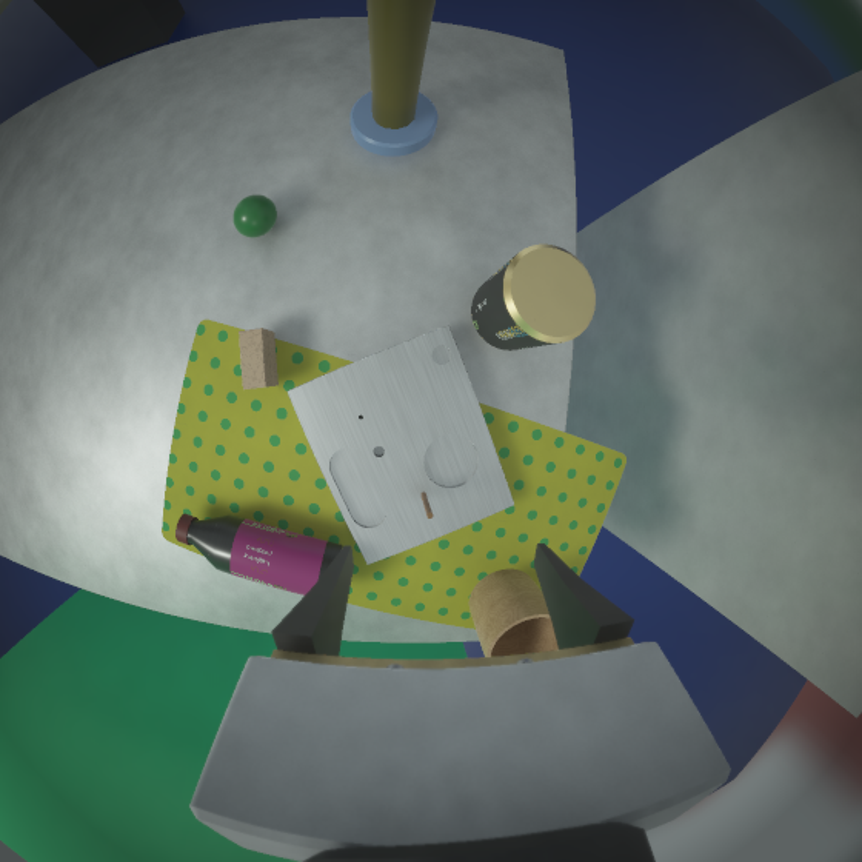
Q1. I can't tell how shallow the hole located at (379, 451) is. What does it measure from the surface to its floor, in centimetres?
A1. 1.0

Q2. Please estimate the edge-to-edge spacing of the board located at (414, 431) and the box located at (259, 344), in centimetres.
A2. 1.4

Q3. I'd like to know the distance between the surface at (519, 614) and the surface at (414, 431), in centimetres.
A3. 19.2

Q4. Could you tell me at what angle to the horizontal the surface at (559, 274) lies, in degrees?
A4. 0

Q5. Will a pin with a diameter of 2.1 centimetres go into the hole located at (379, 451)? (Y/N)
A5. N.

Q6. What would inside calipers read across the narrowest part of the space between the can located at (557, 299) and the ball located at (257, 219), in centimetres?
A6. 20.3

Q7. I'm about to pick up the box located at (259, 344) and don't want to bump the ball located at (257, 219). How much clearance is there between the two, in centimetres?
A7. 9.3

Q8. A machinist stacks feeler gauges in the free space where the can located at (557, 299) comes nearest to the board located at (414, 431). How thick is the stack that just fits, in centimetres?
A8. 2.5

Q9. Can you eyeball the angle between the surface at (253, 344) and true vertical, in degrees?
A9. 90

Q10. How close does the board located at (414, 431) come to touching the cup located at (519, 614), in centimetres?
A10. 7.5

